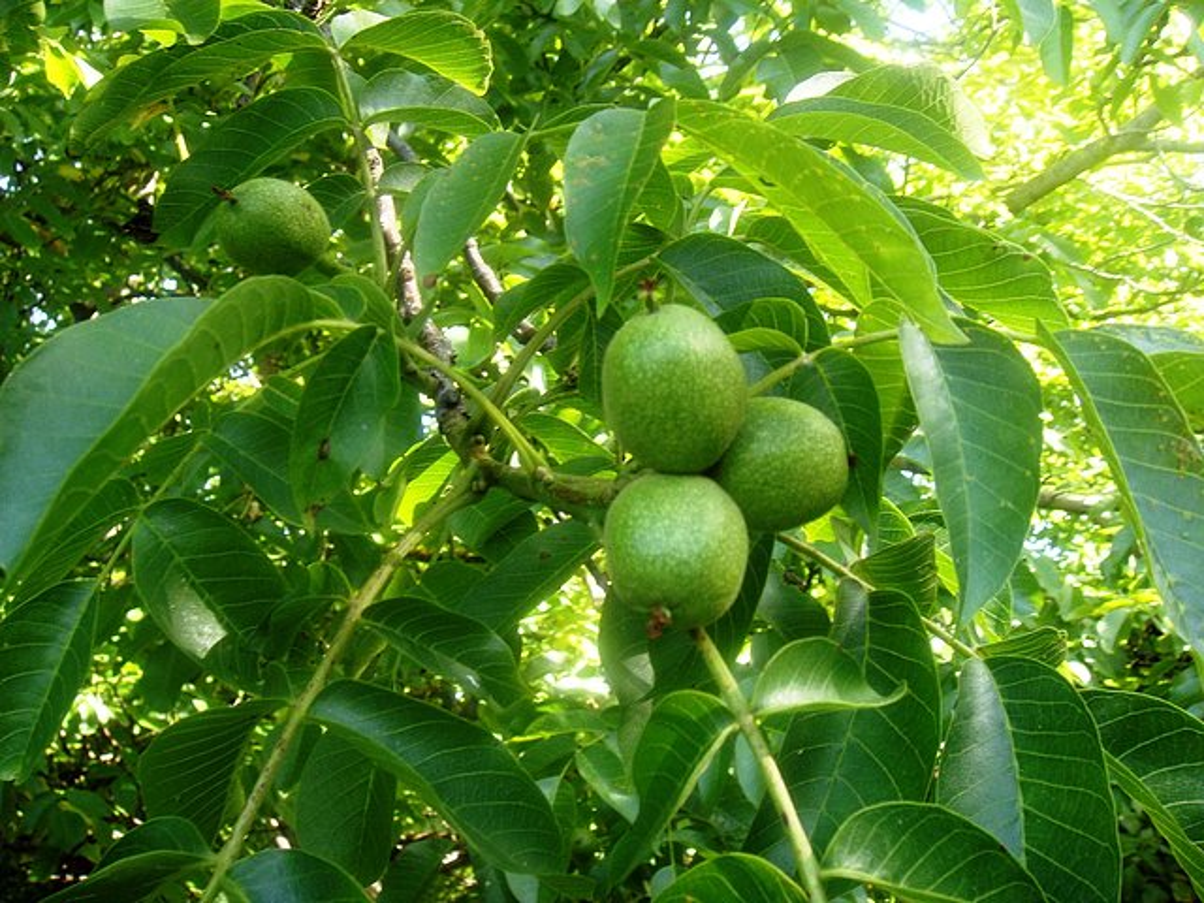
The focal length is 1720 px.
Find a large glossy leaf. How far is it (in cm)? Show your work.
Location: (981, 452)
Edges: (966, 328), (996, 591)
Apparent size = sqrt((996 - 966)^2 + (591 - 328)^2) = 265 px
Physical size ≈ 7.4 cm
Depth = focal length * physical size / apparent size = 1720 * 7.4 / 265 = 48.0 cm
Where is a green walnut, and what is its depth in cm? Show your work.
Location: (674, 390)
Edges: (659, 309), (689, 473)
Apparent size = sqrt((689 - 659)^2 + (473 - 309)^2) = 167 px
Physical size ≈ 4.8 cm
Depth = focal length * physical size / apparent size = 1720 * 4.8 / 167 = 49.4 cm
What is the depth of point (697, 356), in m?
0.493
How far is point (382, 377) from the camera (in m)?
0.548
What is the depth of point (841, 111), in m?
0.519
